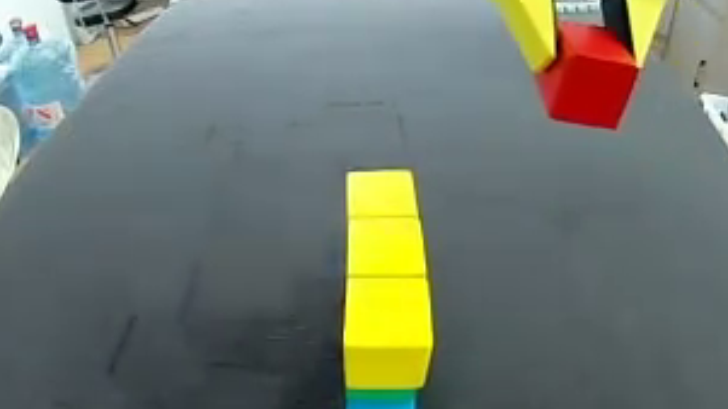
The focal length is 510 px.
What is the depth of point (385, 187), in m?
0.23
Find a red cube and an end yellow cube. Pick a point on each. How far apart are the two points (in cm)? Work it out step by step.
Red cube: pixel (591, 78), depth ≈ 15.6 cm
End yellow cube: pixel (388, 332), depth ≈ 17.4 cm
Gap across the image ≈ 11.6 cm
Depth gap = 17.4 - 15.6 = 1.8 cm
Distance = sqrt(gap across the image^2 + depth gap^2) = sqrt(11.6^2 + 1.8^2) = 11.7 cm
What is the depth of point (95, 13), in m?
1.97
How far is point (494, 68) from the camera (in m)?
0.48
